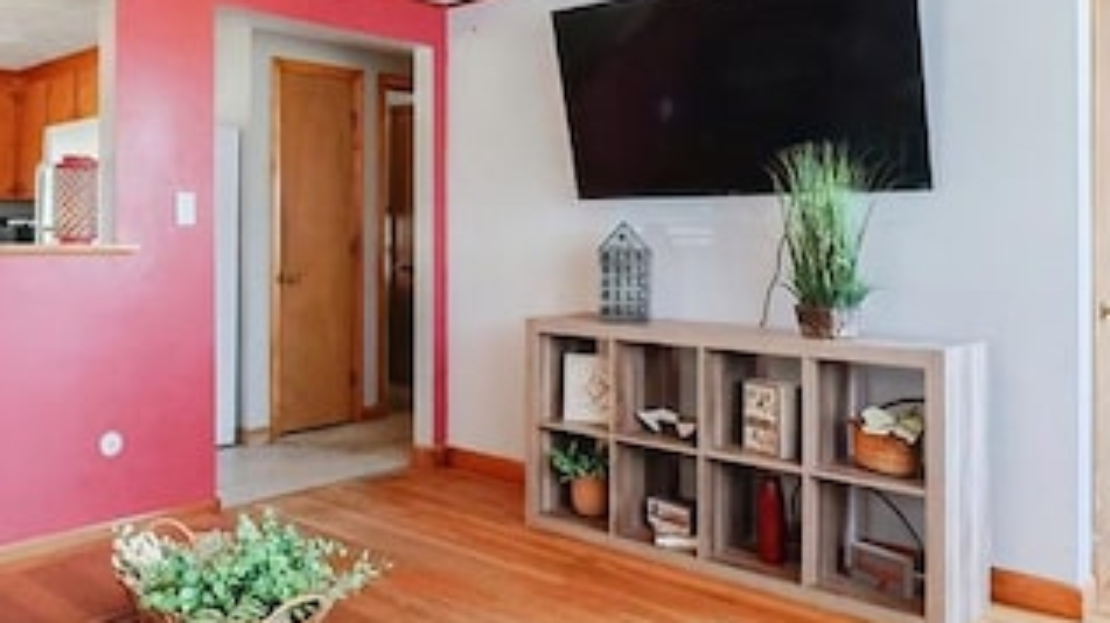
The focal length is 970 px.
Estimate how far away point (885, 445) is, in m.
2.889
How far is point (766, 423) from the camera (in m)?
3.146
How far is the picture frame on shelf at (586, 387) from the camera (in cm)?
371.3
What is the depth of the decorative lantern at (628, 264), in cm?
380.7
